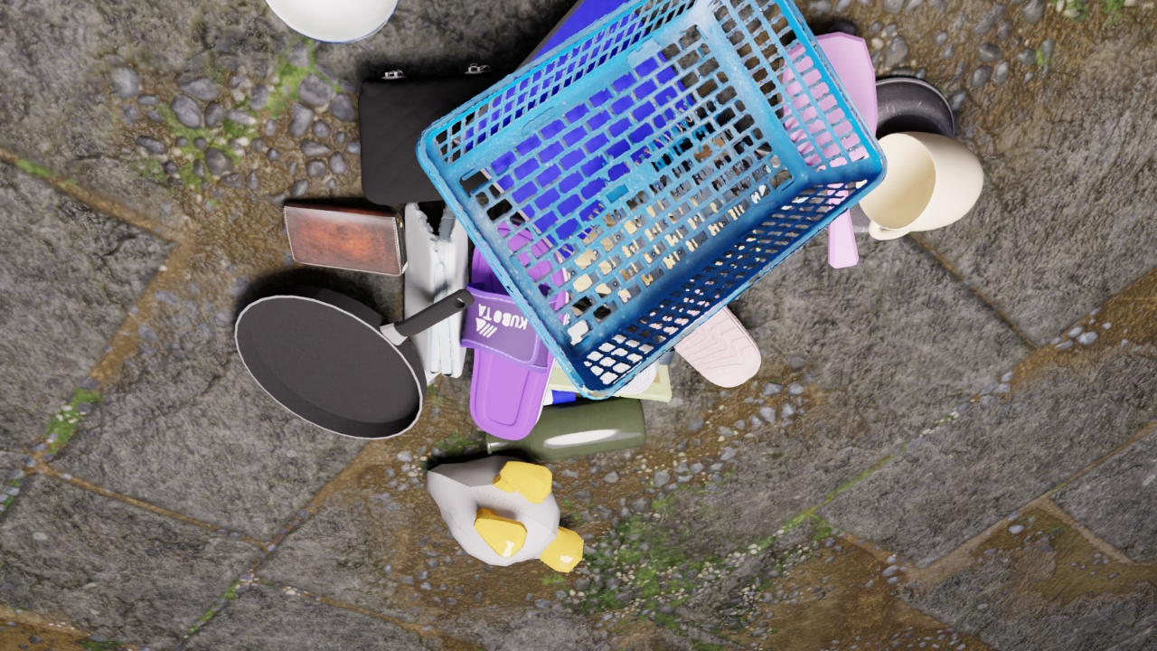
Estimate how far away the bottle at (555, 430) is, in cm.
109.0
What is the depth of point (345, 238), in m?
0.86
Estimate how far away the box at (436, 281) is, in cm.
89.8
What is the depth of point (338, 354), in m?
0.89
